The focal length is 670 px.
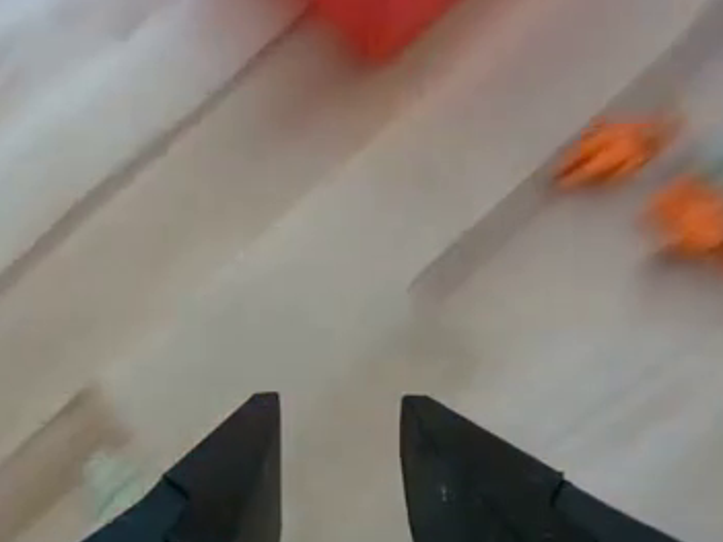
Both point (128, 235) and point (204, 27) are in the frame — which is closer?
point (128, 235)

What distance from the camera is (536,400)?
0.678 ft

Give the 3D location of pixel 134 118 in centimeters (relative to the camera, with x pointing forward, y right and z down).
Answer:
(22.5, -7.9, -5.3)

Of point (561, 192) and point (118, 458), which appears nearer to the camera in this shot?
point (118, 458)

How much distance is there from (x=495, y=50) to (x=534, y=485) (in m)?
0.191

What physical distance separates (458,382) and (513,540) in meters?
0.142

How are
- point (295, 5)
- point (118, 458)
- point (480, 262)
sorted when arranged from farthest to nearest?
point (295, 5)
point (480, 262)
point (118, 458)

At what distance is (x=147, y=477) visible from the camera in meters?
0.195

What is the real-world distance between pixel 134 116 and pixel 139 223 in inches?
1.54

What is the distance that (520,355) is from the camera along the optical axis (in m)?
0.210

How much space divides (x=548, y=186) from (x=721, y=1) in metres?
0.091

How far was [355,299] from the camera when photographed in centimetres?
21.2

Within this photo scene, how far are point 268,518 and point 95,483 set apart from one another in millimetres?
138

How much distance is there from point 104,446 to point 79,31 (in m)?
0.147

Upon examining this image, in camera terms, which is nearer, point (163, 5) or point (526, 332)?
point (526, 332)

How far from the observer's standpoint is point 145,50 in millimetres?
232

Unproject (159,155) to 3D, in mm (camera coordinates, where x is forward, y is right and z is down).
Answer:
(222, -69, -39)

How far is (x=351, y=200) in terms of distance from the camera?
0.221 m

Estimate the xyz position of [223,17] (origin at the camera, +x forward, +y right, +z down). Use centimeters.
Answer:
(23.7, -5.0, -9.0)

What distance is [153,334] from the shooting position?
0.206 m

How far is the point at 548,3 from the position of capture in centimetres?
24.2

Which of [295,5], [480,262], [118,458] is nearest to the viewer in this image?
[118,458]

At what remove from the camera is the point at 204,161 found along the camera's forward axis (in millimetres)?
222
